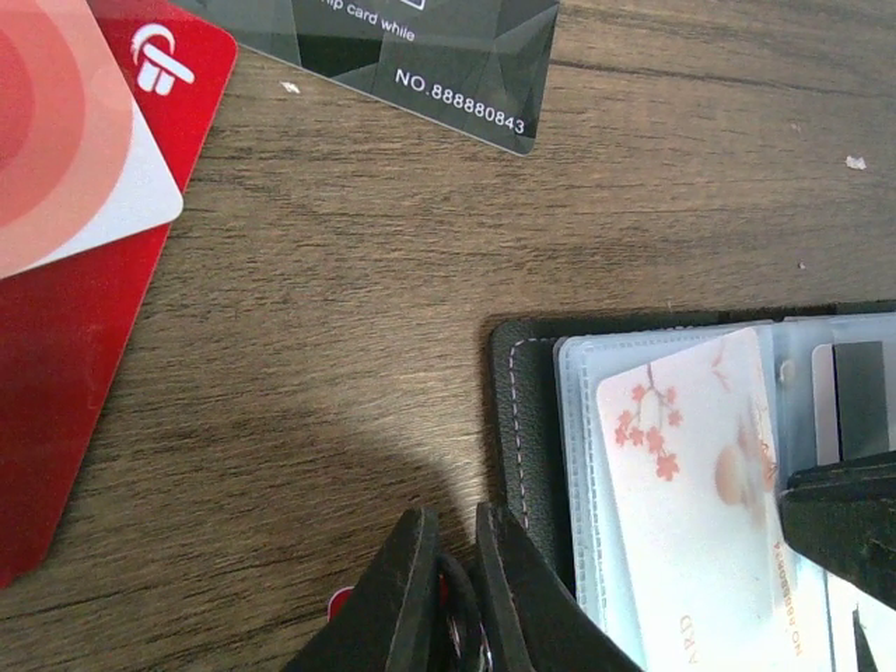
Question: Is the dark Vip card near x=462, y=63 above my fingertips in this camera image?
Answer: Yep.

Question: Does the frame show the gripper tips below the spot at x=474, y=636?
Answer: Nope.

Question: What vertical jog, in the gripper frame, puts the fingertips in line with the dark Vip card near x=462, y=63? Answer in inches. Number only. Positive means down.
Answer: -3.0

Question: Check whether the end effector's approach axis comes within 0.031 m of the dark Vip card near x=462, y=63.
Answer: Nope.

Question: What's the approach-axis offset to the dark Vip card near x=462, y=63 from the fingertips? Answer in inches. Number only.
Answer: 1.8

